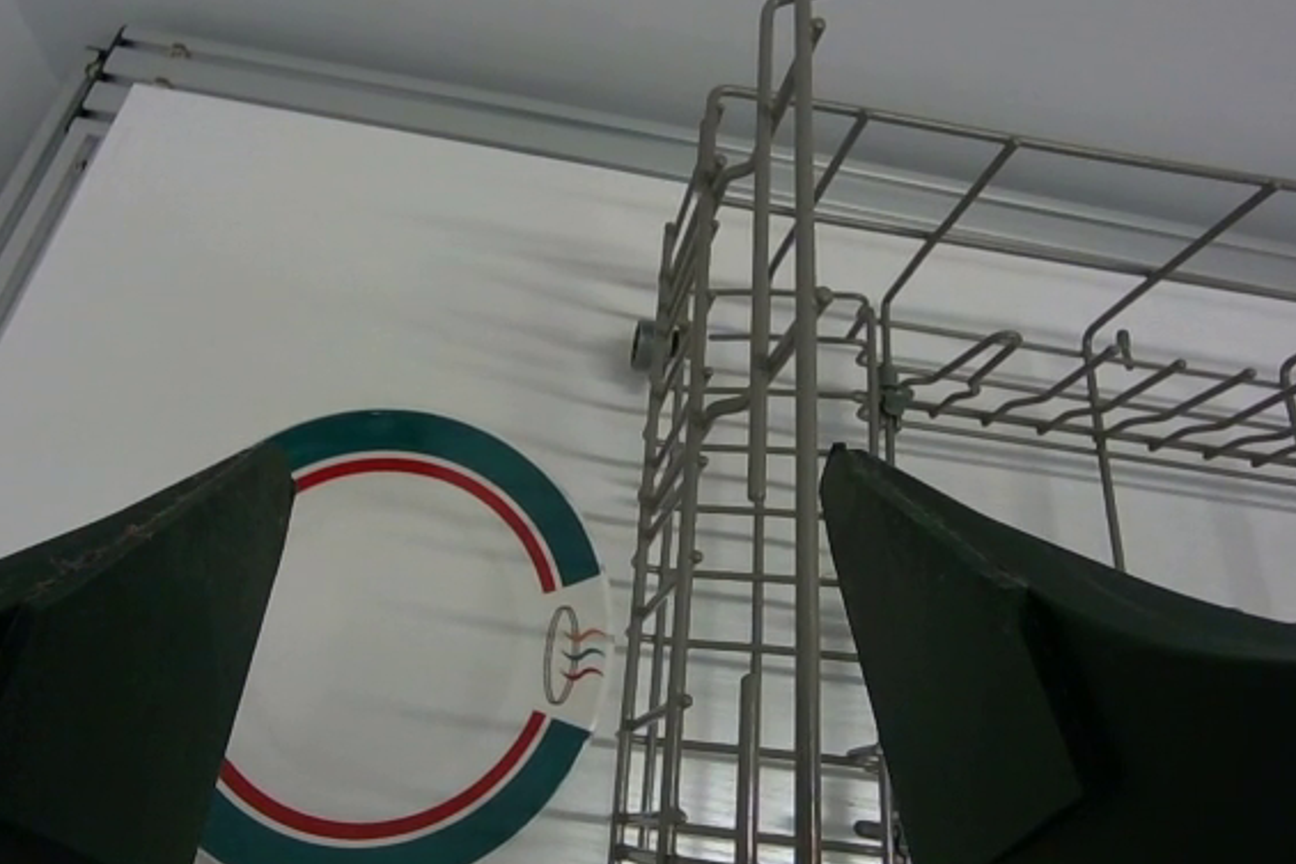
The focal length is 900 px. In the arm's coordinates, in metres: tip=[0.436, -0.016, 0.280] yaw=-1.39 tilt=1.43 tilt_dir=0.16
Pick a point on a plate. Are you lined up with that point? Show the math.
Plate: pixel (423, 700)
Where the gripper would land if lowered vertically: (490, 738)
Offset right in the image ≈ -0.030 m
Offset up in the image ≈ 0.016 m
Image right, in the arm's axes = (cos(yaw), sin(yaw)) = (cos(-1.39), sin(-1.39)) = (0.180, -0.984)
Image up, in the arm's axes = (-sin(yaw), cos(yaw)) = (0.984, 0.180)
Move = offset right × image right + offset up × image up = -0.030 × (0.180, -0.984) + 0.016 × (0.984, 0.180) = (0.010, 0.032) m
Goal = tip + move = (0.436, -0.016) + (0.010, 0.032) = (0.446, 0.016) m
Distance to move = √(0.010² + 0.032²) = 0.034 m
Lined up (within 0.02 m)? 0.034 ≥ 0.02, so no
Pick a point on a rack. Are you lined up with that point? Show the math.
Rack: pixel (762, 335)
Where the gripper would land if lowered vertically: (490, 738)
Offset right in the image ≈ 0.063 m
Offset up in the image ≈ 0.073 m
Image right, in the arm's axes = (cos(yaw), sin(yaw)) = (cos(-1.39), sin(-1.39)) = (0.180, -0.984)
Image up, in the arm's axes = (-sin(yaw), cos(yaw)) = (0.984, 0.180)
Move = offset right × image right + offset up × image up = 0.063 × (0.180, -0.984) + 0.073 × (0.984, 0.180) = (0.083, -0.049) m
Goal = tip + move = (0.436, -0.016) + (0.083, -0.049) = (0.519, -0.065) m
Distance to move = √(0.083² + (-0.049)²) = 0.096 m
Lined up (within 0.02 m)? 0.096 ≥ 0.02, so no
